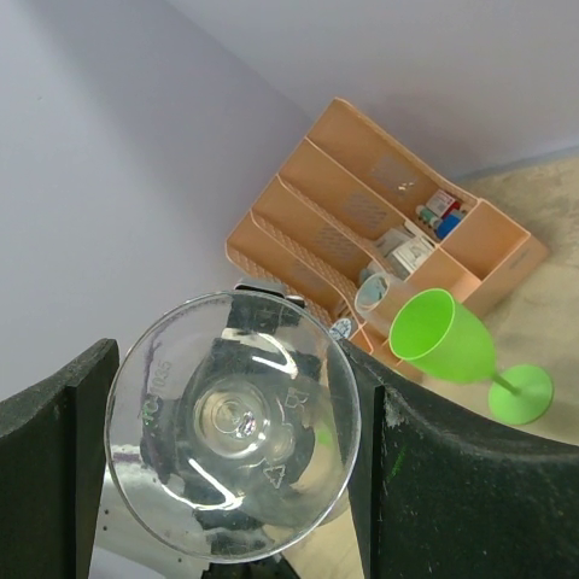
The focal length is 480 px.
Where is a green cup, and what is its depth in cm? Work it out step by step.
Position in the image: (451, 328)
Opposite edges: (403, 307), (484, 378)
Span in pixels = sqrt((484 - 403)**2 + (378 - 307)**2) = 108 px
Actual span ~ 10.8 cm
Depth = focal length * actual span / span in pixels = 480 * 10.8 / 108 = 48.0 cm
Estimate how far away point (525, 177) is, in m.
0.698
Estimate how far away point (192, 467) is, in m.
0.127
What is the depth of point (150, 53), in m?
0.866
